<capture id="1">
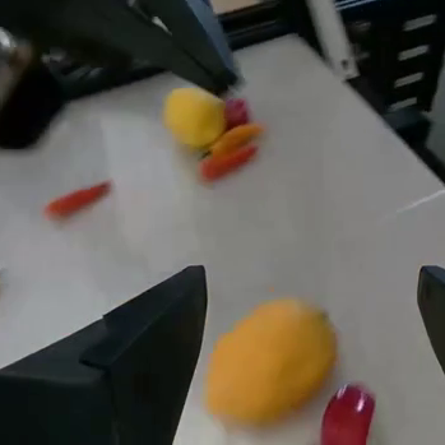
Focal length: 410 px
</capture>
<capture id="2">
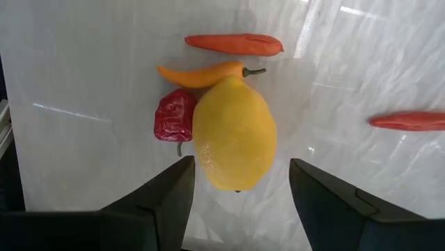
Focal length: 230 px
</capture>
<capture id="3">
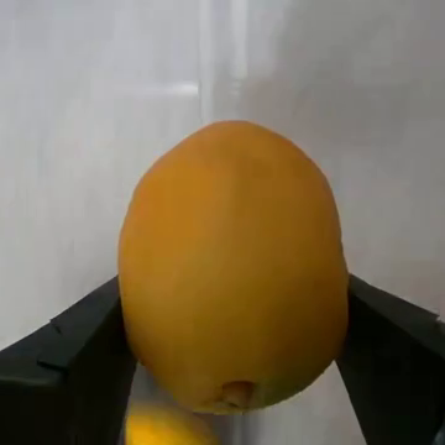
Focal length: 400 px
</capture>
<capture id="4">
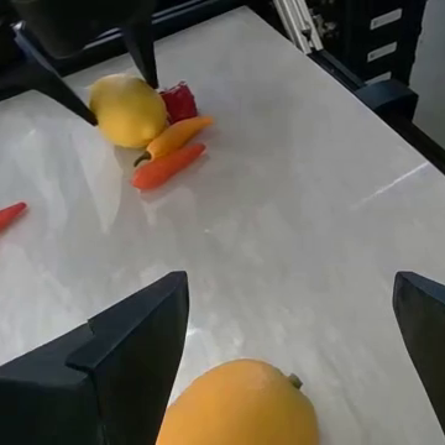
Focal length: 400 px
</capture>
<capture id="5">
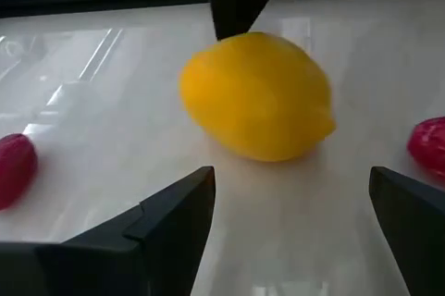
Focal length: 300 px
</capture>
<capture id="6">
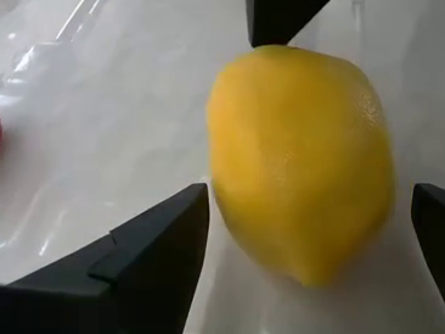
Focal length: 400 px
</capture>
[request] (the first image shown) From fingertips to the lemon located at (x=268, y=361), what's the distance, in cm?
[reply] 11.4 cm
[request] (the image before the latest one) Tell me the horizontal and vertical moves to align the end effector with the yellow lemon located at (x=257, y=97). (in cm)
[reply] 1.4 cm to the left and 3.0 cm up
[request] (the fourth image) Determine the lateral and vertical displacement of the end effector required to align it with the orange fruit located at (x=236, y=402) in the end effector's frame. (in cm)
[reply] 1.8 cm to the left and 5.4 cm down
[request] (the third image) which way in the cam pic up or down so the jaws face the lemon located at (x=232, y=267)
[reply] up
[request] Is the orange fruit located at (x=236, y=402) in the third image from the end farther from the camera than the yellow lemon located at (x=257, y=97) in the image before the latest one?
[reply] yep
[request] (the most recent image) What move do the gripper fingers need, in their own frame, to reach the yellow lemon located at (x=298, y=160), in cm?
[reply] 0.5 cm to the left, 2.1 cm up and 1.5 cm back
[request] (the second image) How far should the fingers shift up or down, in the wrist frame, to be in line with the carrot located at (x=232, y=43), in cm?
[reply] 5.5 cm up
